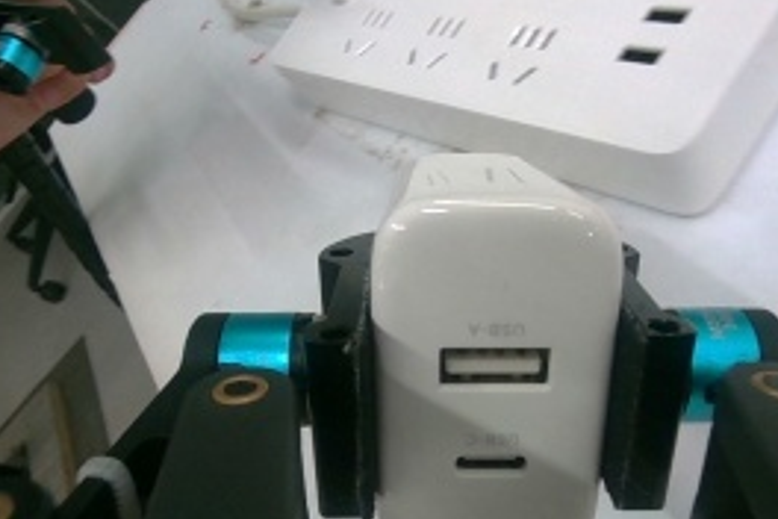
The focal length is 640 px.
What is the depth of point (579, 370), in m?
0.090
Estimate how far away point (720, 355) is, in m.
0.088
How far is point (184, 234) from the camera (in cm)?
33.2
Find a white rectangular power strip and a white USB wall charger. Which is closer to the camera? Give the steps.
White rectangular power strip: at (611, 72), depth ≈ 18.0 cm
White USB wall charger: at (496, 269), depth ≈ 8.5 cm
Comparison: 8.5 < 18.0
Closer to the camera: white USB wall charger
